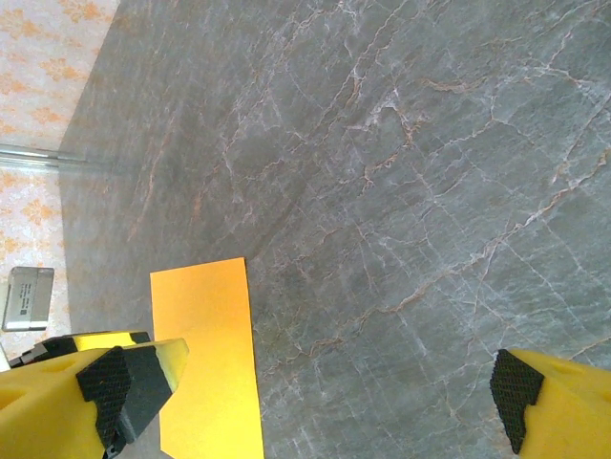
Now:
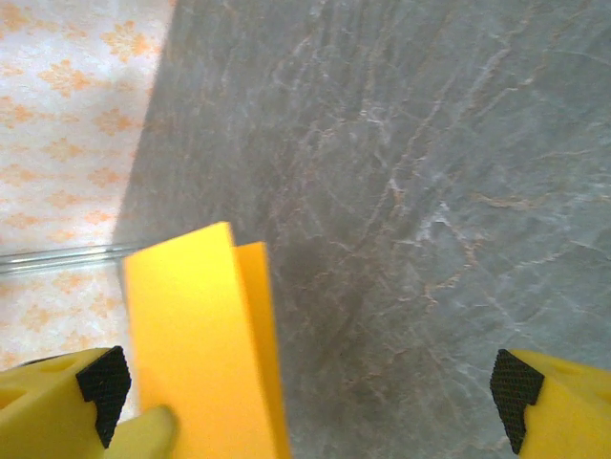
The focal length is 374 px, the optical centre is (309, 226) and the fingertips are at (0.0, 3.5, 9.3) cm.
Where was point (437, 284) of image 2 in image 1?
[376, 165]
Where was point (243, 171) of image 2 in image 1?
[214, 65]
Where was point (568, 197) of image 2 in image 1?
[499, 80]
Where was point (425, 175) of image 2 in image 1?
[384, 63]
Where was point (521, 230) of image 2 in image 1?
[456, 111]
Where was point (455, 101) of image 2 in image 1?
out of view
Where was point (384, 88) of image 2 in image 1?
out of view
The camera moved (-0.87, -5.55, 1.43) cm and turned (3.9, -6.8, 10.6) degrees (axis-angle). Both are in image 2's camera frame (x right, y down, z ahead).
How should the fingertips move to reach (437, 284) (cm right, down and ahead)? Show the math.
In image 1: (376, 165)
Lens distortion: small
Without the rotation = (376, 165) rotated by (-3.9, 6.8, -10.6) degrees = (411, 174)
Parallax in y = 174 - 284 = -110 px
Pixels from centre = 174 - 226 = -52 px
Depth = (focal length × move down - pixels from centre × move ahead) / parallax = (374 × (-5.55) - (-52) × 1.43) / (-110) = (-2075.7 - (-74.36)) / (-110) = -2001.34 / (-110) = 18.2 cm
Right of the camera = (x - centre x) × depth / focal length = (437 - 309) × 18.2 / 374 = 6.2 cm
Down from the camera = (y - centre y) × depth / focal length = (284 - 226) × 18.2 / 374 = 2.8 cm
From the fingertips = (right, down, depth) - fingertips = (6.2, 2.8, 18.2) - (0.0, 3.5, 9.3) = (6.2, -0.7, 8.9) cm
Between the fingers? no
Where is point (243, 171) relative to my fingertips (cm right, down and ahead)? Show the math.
In image 1: (214, 65)
Lens distortion: small
Without the rotation = (214, 65) rotated by (-3.9, 6.8, -10.6) degrees = (238, 113)
Parallax in y = 113 - 171 = -58 px
Pixels from centre = 113 - 226 = -113 px
Depth = (focal length × move down - pixels from centre × move ahead) / parallax = (374 × (-5.55) - (-113) × 1.43) / (-58) = (-2075.7 - (-161.59)) / (-58) = -1914.11 / (-58) = 33.0 cm
Right of the camera = (x - centre x) × depth / focal length = (243 - 309) × 33.0 / 374 = -5.8 cm
Down from the camera = (y - centre y) × depth / focal length = (171 - 226) × 33.0 / 374 = -4.9 cm
From the fingertips = (right, down, depth) - fingertips = (-5.8, -4.9, 33.0) - (0.0, 3.5, 9.3) = (-5.8, -8.4, 23.7) cm
Between the fingers? no
